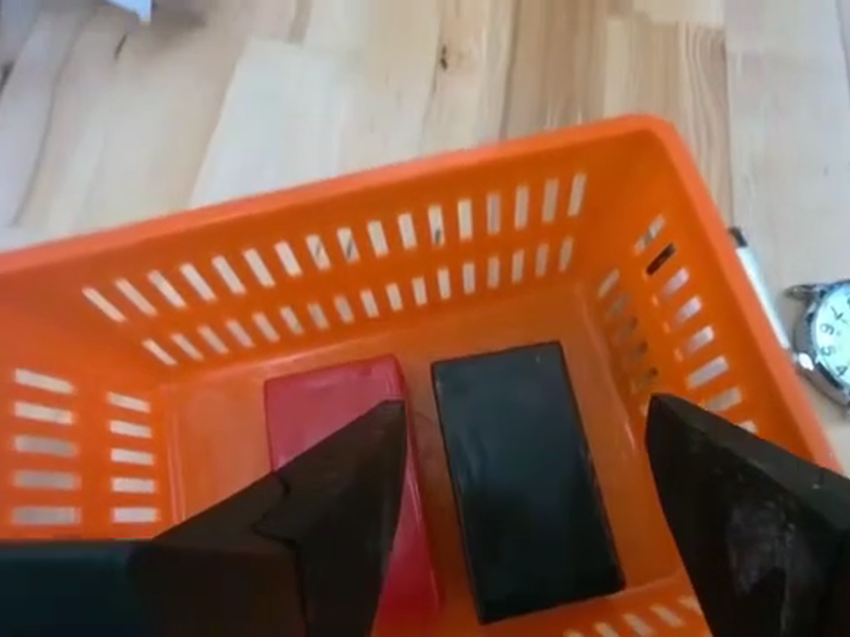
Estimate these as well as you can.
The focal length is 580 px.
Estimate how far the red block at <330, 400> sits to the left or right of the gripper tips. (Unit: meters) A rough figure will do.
0.05 meters to the left.
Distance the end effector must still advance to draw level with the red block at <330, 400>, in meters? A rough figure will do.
0.03 meters.
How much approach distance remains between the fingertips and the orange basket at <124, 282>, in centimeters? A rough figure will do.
2 centimeters.
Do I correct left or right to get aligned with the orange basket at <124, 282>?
Left.
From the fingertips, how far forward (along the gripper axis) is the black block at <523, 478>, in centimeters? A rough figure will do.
2 centimeters.
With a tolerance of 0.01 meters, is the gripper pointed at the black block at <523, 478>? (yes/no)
No.
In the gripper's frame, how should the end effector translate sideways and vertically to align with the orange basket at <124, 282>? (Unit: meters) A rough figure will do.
0.09 meters to the left; 0.02 meters up.
